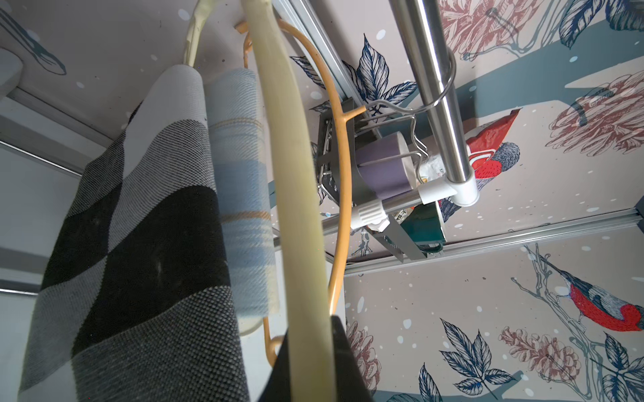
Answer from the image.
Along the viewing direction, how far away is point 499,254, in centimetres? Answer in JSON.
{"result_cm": 80}
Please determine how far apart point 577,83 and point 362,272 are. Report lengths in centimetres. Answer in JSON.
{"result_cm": 89}
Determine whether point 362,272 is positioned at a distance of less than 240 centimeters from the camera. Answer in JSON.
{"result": true}
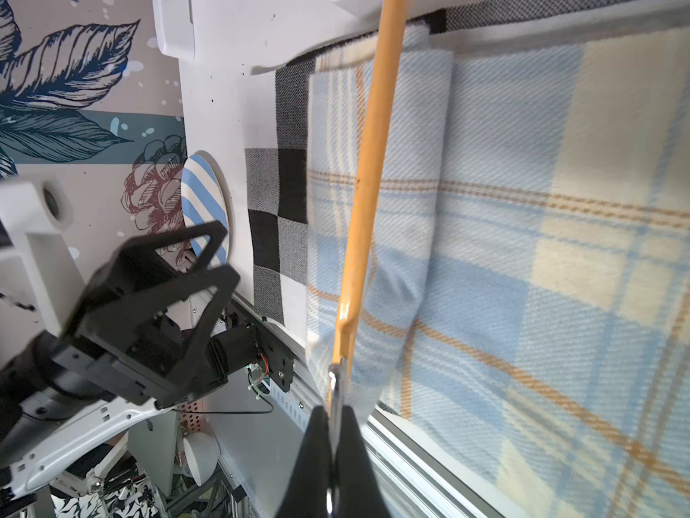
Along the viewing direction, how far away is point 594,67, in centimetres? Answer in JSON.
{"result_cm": 14}
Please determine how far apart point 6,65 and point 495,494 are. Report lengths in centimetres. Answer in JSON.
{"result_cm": 76}
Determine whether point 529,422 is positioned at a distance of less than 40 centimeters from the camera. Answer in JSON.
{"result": true}
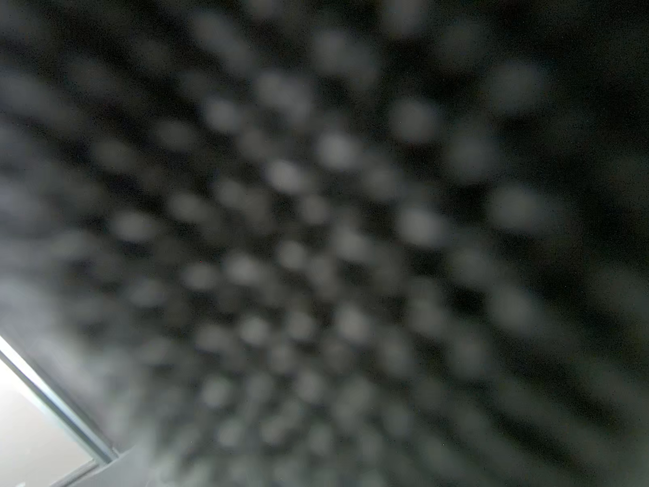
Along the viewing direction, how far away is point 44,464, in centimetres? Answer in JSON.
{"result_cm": 57}
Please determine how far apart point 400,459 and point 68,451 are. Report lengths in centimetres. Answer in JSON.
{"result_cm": 80}
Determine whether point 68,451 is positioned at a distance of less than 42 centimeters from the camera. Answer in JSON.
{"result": false}
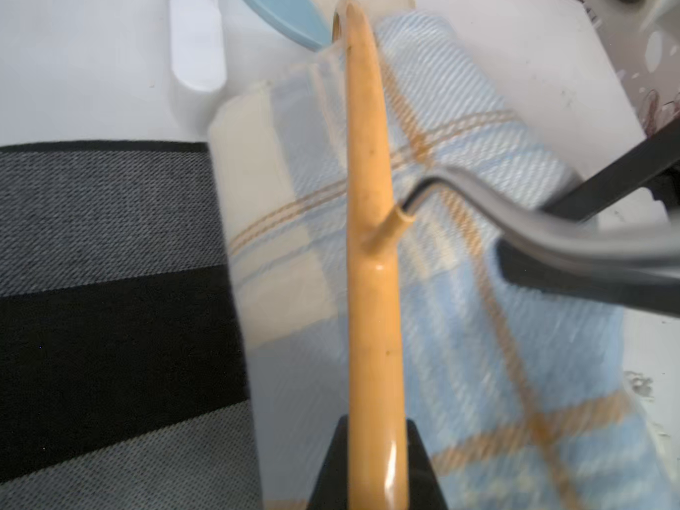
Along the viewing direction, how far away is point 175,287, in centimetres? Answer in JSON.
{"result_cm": 20}
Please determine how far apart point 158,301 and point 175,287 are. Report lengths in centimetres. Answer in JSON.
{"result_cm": 1}
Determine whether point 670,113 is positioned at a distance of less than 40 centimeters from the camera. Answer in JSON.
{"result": false}
